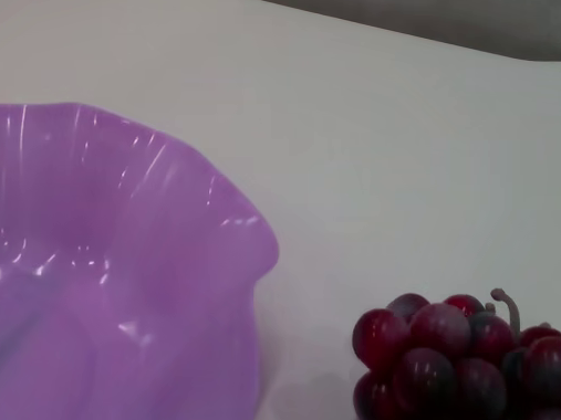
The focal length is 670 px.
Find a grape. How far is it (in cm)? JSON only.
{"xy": [490, 384], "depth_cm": 19.9}
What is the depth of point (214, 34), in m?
0.530
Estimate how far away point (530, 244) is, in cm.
34.1
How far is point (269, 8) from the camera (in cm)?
58.3
